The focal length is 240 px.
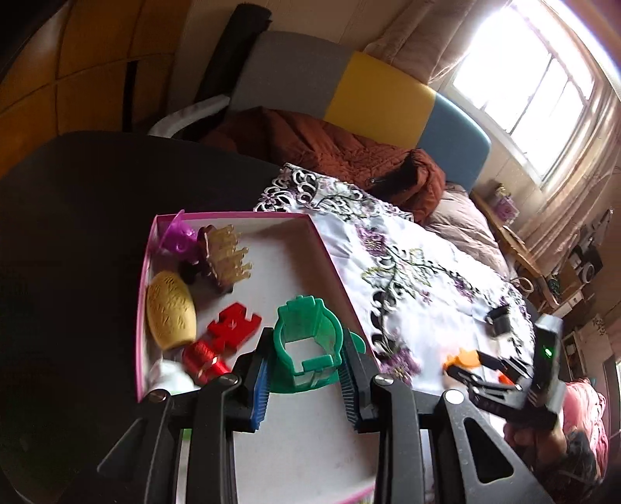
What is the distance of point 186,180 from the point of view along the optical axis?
12.40 inches

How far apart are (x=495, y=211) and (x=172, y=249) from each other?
1.594 m

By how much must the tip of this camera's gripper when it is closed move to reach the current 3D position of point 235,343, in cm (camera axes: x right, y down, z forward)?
(-5.6, 2.3, 5.0)

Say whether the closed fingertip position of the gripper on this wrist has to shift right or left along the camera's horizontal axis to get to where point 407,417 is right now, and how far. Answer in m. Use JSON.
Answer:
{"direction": "right", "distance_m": 0.028}

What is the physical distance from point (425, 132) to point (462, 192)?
30.5 centimetres

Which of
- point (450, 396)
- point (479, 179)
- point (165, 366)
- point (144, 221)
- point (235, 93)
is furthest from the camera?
point (479, 179)

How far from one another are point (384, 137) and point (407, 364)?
2.781 feet

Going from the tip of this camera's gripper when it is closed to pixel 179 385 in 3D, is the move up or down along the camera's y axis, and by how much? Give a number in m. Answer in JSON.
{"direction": "down", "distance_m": 0.041}

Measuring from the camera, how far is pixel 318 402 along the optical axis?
0.605ft

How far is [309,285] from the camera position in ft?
0.852

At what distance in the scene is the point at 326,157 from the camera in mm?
603

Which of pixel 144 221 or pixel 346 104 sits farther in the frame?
pixel 346 104

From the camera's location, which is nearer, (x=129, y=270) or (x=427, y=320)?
(x=129, y=270)

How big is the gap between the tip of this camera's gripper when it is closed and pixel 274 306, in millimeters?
106

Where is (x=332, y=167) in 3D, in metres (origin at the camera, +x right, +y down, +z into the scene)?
(0.070, -0.273, 0.583)

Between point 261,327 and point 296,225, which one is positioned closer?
point 261,327

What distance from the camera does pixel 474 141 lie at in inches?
29.36

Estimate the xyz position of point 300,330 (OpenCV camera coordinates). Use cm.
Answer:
(-0.2, 2.8, 11.1)

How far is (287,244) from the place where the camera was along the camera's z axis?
0.288m

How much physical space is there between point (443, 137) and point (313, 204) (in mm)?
822

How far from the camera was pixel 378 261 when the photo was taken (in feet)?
1.125

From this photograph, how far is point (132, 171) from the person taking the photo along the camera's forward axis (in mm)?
290

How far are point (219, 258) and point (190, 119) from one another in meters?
0.610

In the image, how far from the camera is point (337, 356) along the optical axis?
0.086 m

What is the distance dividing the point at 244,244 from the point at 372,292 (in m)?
0.170

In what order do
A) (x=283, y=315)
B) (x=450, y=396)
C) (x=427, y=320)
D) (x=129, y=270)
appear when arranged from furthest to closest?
(x=427, y=320)
(x=129, y=270)
(x=283, y=315)
(x=450, y=396)

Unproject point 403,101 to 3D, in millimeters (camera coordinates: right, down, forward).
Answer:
(378, -656, 693)
